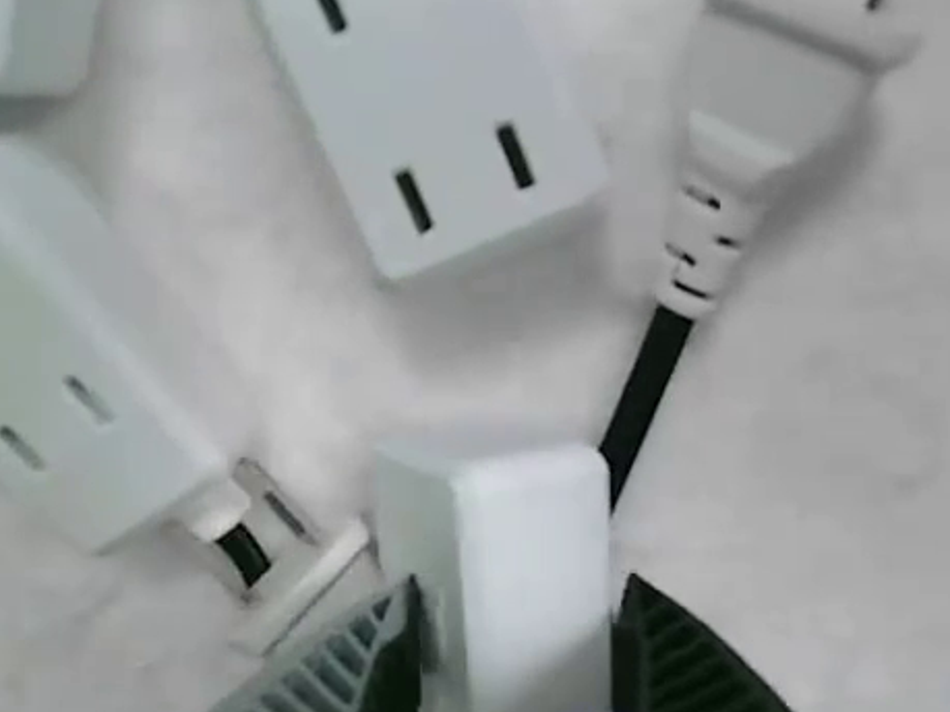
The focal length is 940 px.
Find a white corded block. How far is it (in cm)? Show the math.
Pixel: (462, 152)
Opposite edges: (314, 125), (524, 26)
Span in the image = √((524 − 314)² + (125 − 26)²) = 232 px
Real span ≈ 2.5 cm
Distance from the camera = focal length × real span ÷ span in the image = 940 × 2.5 ÷ 232 = 10.1 cm
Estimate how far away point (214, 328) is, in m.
0.123
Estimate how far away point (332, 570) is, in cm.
13.2
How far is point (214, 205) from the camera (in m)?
0.115
